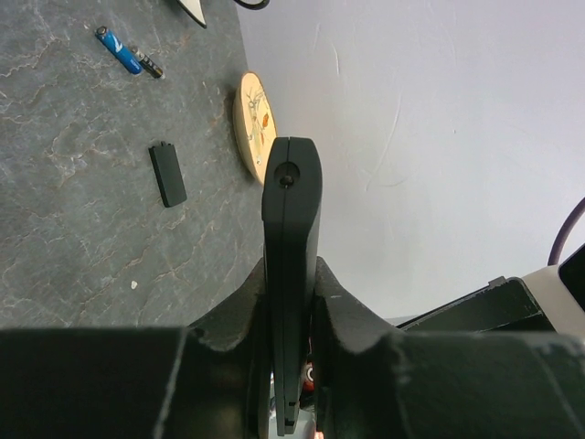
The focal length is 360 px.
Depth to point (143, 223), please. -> 296 millimeters
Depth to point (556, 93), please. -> 642 millimeters
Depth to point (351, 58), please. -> 676 millimeters
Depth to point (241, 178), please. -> 551 millimeters
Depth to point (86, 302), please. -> 227 millimeters
